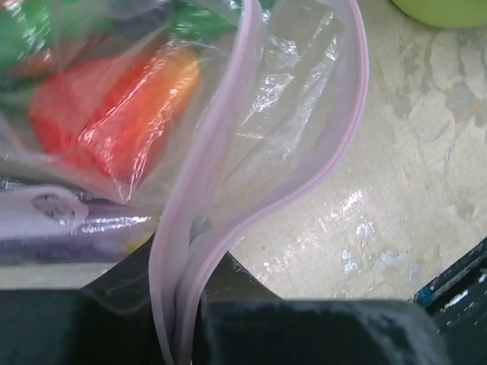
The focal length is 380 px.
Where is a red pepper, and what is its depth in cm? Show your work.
Location: (99, 124)
Endpoints: (63, 72), (168, 129)
Apparent size = √((168 − 63)² + (129 − 72)²) = 119 px
Actual size ≈ 6.0 cm
Distance = focal length × actual size / apparent size = 380 × 6.0 / 119 = 19.2 cm
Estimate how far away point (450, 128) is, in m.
0.258
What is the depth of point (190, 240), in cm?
10.8
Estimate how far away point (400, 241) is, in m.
0.243
